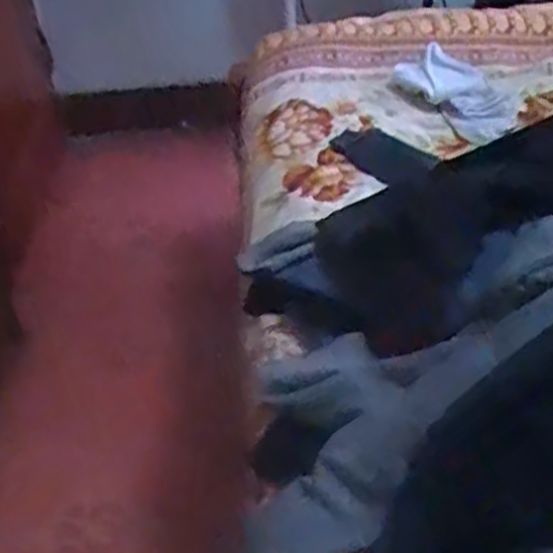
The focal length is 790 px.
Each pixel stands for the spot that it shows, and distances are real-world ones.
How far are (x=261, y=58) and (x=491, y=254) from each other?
0.786 m

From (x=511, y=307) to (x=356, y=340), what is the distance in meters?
0.158

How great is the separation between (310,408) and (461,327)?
0.152 m

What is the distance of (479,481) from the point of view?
55.6 centimetres

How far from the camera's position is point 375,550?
0.584 metres

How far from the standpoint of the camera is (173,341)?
129.7 cm

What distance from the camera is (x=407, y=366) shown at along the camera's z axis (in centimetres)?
62.0

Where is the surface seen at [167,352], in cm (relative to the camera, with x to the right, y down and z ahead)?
(-18.4, 12.8, 132.0)

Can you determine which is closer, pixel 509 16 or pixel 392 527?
pixel 392 527

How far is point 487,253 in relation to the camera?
1.994 feet

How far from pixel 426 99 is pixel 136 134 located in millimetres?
1391

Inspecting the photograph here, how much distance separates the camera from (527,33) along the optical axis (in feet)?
4.095

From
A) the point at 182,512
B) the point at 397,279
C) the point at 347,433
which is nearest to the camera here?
the point at 347,433

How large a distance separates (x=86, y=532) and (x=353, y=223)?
707 mm

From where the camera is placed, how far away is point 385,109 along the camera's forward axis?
1103 mm

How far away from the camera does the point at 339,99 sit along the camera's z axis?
1116mm

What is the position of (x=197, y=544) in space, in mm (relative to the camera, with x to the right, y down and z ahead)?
(-117, 397, 1162)

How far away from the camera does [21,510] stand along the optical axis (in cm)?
126.5

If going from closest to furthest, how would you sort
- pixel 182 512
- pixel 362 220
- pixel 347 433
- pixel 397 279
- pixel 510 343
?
pixel 510 343 < pixel 347 433 < pixel 397 279 < pixel 362 220 < pixel 182 512

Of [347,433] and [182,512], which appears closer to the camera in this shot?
[347,433]

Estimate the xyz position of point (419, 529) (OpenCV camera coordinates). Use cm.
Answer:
(10.4, 18.5, 57.3)

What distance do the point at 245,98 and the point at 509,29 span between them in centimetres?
43.5
